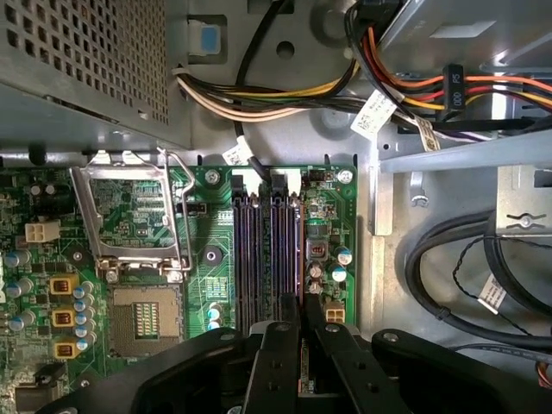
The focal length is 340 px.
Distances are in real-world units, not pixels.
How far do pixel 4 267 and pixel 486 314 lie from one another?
28.2 cm

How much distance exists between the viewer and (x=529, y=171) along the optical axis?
143 millimetres

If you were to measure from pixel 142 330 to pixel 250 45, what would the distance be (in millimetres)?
171

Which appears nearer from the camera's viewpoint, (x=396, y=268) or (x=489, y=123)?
(x=489, y=123)

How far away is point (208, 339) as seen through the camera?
0.355 ft

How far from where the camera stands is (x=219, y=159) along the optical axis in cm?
19.3

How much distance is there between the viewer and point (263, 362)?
9.3 centimetres

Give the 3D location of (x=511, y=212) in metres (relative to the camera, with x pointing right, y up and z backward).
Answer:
(0.100, -0.001, -0.145)

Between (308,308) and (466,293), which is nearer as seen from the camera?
(308,308)

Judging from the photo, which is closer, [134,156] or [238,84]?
[134,156]

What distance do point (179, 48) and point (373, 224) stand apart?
140mm

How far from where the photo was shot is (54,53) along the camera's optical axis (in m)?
0.073

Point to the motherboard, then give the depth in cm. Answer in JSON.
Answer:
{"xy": [215, 259], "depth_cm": 18.9}

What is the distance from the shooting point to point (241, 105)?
0.178 m

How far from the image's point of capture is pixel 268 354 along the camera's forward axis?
0.324ft

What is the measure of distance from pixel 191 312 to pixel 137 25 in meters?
0.143

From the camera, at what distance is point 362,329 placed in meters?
0.203

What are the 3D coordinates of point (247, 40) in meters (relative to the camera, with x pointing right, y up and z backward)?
(-0.016, 0.094, -0.188)
